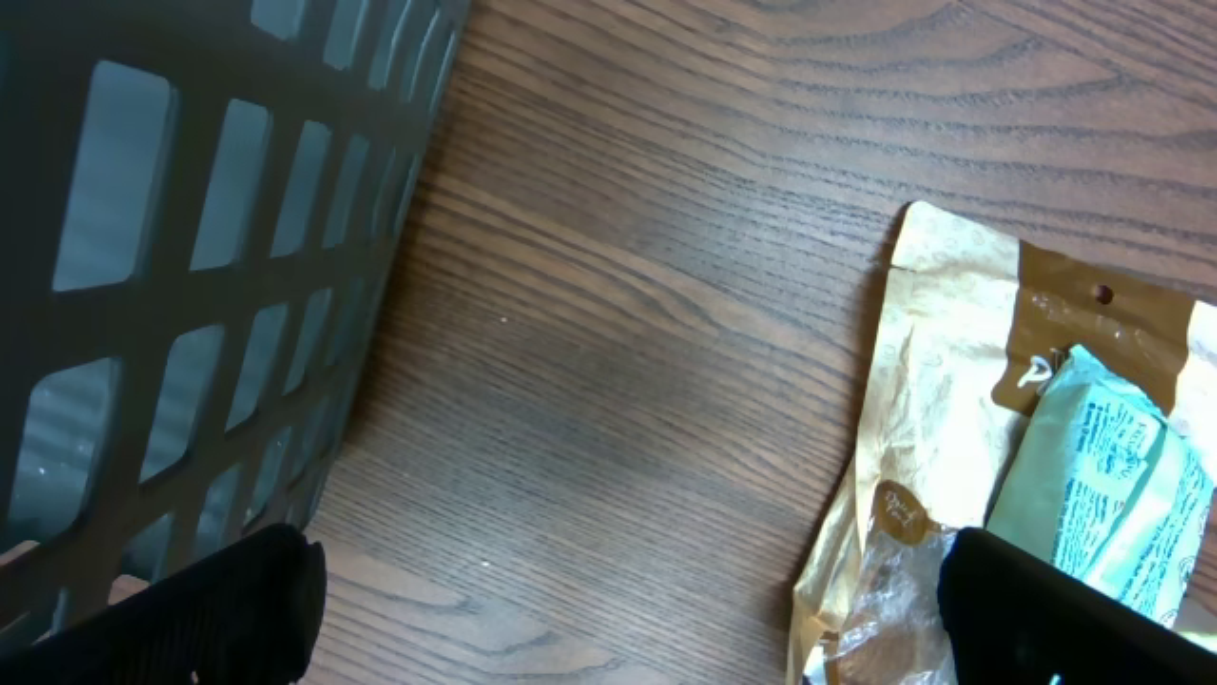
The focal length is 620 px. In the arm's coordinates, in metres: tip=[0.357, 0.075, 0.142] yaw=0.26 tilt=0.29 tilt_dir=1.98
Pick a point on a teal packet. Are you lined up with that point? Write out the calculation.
Teal packet: at (1105, 497)
Where the gripper would land: (625, 368)
Offset right in the image ≈ 0.152 m
Offset up in the image ≈ -0.028 m
Image right, in the arm's axes = (cos(yaw), sin(yaw)) = (cos(0.26), sin(0.26)) = (0.966, 0.257)
Image up, in the arm's axes = (-sin(yaw), cos(yaw)) = (-0.257, 0.966)
Move = offset right * image right + offset up * image up = 0.152 * (0.966, 0.257) + (-0.028) * (-0.257, 0.966) = (0.154, 0.012) m
Target = tip + move = (0.357, 0.075) + (0.154, 0.012) = (0.511, 0.087) m
Distance to move = sqrt(0.154^2 + 0.012^2) = 0.154 m
Lined up (within 0.02 m)? 0.154 >= 0.02, so no
